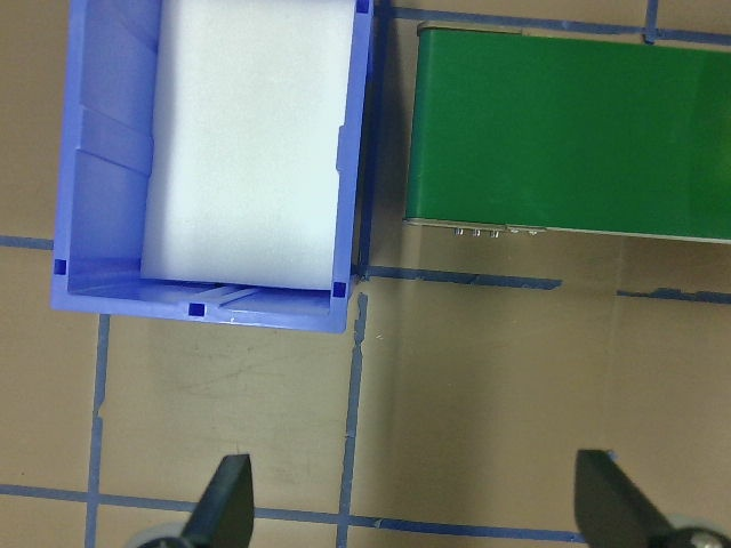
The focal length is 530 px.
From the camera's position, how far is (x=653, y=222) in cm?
41.3

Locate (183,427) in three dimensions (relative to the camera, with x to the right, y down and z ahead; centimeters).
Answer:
(-17.7, 14.5, 50.1)

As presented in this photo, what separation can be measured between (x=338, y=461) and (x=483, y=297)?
206 mm

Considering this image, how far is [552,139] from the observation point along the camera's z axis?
412mm

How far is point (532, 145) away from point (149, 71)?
32.1 cm

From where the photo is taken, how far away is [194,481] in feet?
1.649

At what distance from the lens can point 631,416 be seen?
490 mm

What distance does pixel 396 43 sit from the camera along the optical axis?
481 millimetres

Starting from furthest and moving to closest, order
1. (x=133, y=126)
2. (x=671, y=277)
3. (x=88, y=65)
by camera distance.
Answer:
(x=671, y=277) → (x=133, y=126) → (x=88, y=65)

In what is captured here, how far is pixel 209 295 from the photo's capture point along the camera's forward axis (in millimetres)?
397

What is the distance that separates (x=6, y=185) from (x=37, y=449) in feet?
0.829

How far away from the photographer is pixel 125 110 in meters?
0.410

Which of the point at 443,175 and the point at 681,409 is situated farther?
the point at 681,409

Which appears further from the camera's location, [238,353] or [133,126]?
[238,353]

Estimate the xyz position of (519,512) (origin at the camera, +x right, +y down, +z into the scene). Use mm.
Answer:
(140, 223, 496)

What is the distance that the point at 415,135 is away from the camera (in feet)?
1.378

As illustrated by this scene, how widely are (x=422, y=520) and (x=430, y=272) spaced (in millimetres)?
234

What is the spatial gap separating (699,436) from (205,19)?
1.908 ft

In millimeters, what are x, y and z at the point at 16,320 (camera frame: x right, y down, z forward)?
(-335, 44, 500)

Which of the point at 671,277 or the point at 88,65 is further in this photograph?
the point at 671,277

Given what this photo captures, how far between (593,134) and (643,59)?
6.8 cm

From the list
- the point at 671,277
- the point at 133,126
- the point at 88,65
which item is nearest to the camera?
the point at 88,65

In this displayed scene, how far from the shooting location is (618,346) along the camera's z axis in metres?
0.487
